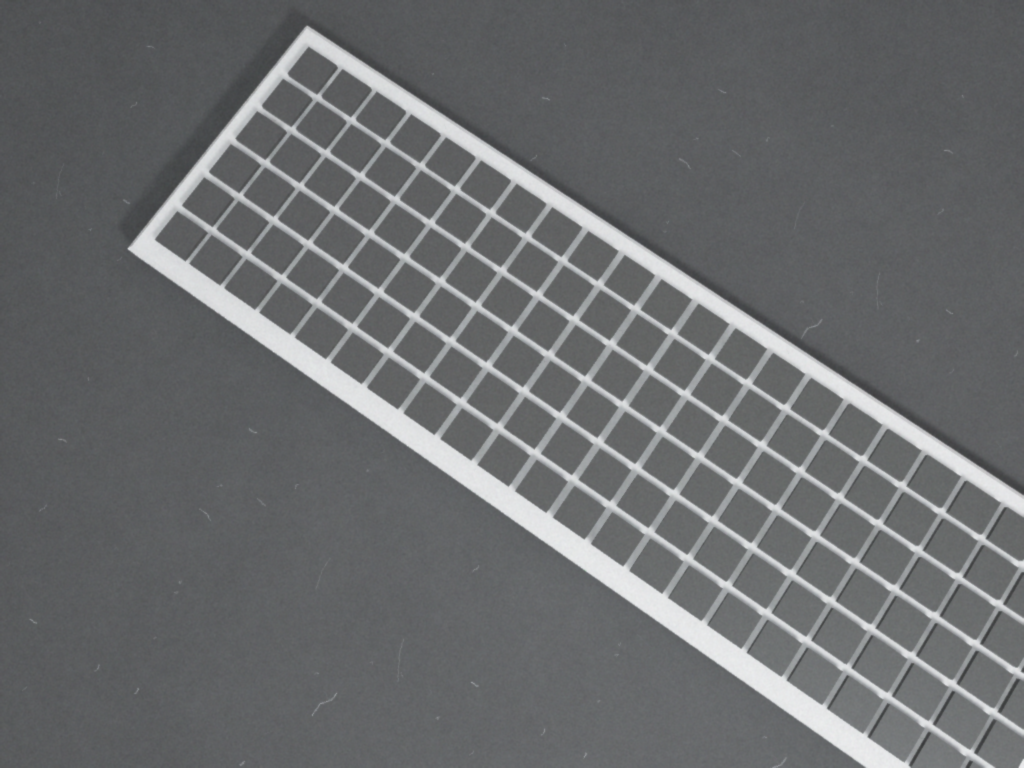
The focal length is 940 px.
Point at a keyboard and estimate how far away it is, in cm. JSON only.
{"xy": [614, 411], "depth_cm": 39.6}
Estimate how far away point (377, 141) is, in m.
0.417
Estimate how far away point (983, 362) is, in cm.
41.8
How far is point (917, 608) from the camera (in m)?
0.385
